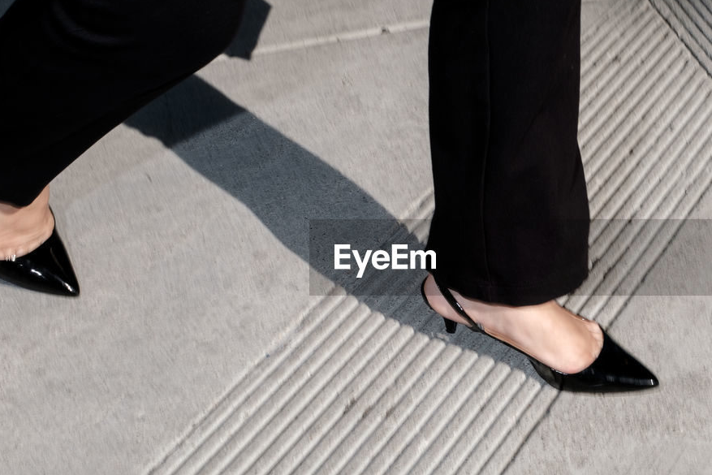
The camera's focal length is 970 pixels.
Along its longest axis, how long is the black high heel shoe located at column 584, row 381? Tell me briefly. Best guess, 25.0 cm.
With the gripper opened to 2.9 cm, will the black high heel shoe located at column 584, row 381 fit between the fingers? No.
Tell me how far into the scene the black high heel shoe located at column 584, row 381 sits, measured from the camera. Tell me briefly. 95.5 cm or so.
